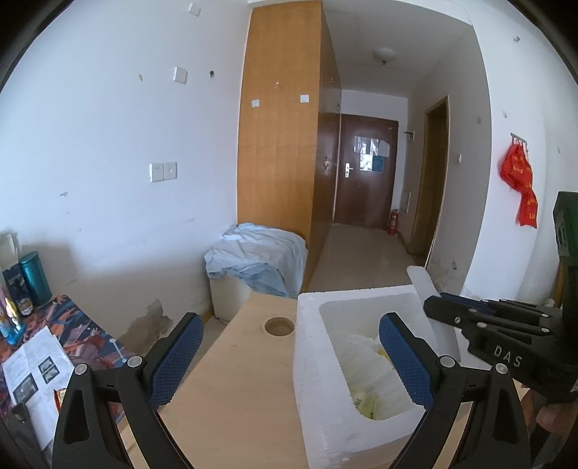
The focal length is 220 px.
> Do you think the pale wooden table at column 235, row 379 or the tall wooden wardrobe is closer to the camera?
the pale wooden table
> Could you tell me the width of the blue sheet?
~66.0 centimetres
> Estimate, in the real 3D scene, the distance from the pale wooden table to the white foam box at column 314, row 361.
~20.5 centimetres
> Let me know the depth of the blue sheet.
~132.4 centimetres
